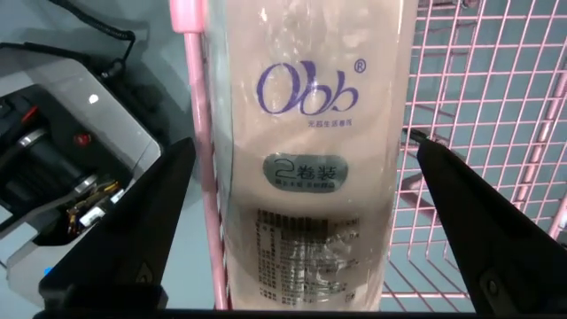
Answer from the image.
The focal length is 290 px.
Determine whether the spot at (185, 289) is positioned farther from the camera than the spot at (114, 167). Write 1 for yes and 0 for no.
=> 1
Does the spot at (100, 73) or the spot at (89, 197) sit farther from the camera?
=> the spot at (89, 197)
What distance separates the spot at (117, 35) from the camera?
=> 66.3 centimetres
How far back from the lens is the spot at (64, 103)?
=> 59.1 centimetres
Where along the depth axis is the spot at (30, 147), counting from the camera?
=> 63.3 centimetres
